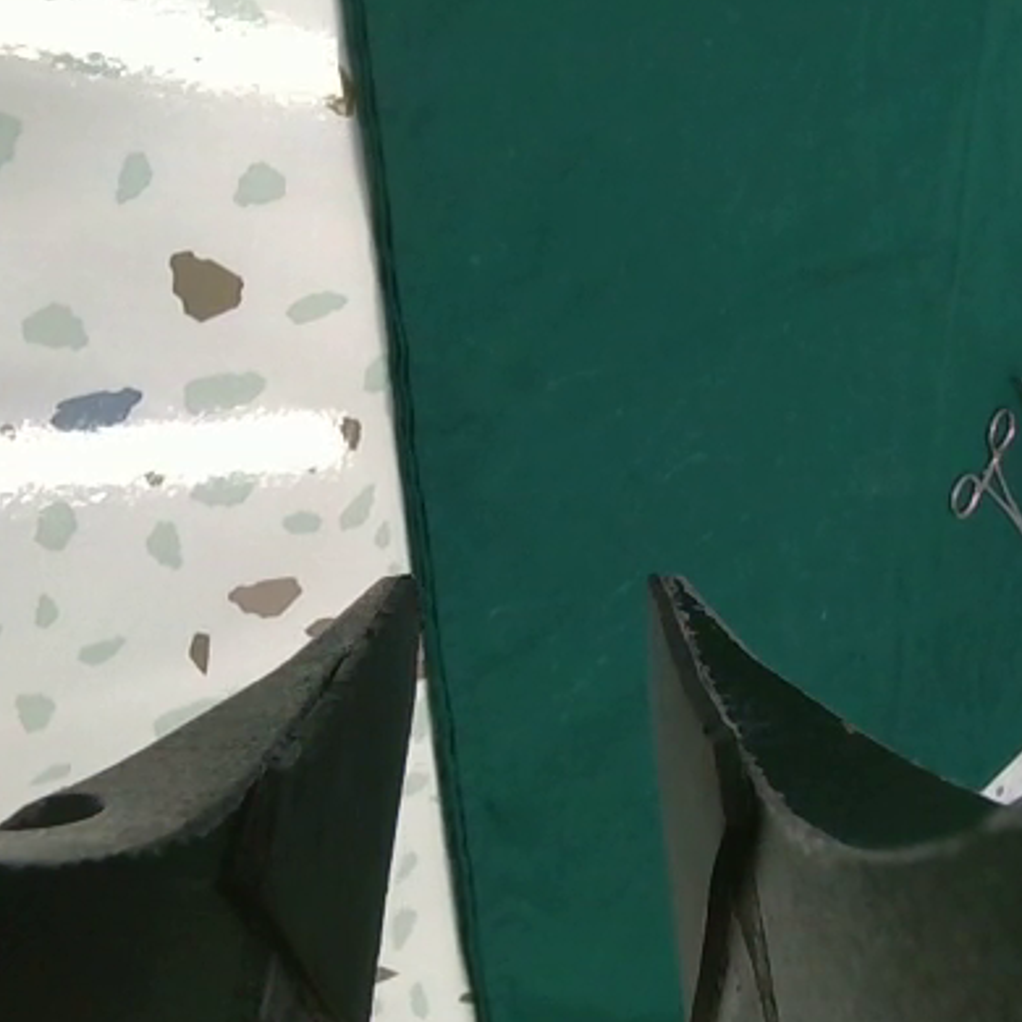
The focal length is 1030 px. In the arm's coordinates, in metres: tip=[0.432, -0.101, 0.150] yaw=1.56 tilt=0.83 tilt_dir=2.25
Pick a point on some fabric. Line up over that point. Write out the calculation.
Fabric: at (787, 106)
Going straight down, the gripper lands at: (184, 366)
Gap right in the picture ≈ 0.217 m
Gap up in the picture ≈ 0.053 m
Picture right, in the arm's axes = (cos(yaw), sin(yaw)) = (cos(1.56), sin(1.56)) = (0.011, 1.000)
Picture up, in the arm's axes = (-sin(yaw), cos(yaw)) = (-1.000, 0.011)
Move = gap right × picture right + gap up × picture up = 0.217 × (0.011, 1.000) + 0.053 × (-1.000, 0.011) = (-0.051, 0.218) m
New position = tip + move = (0.432, -0.101) + (-0.051, 0.218) = (0.381, 0.117) m
Length of the move = √((-0.051)² + 0.218²) = 0.224 m
Lined up before the move (within 0.02 m)? 0.224 ≥ 0.02, so no
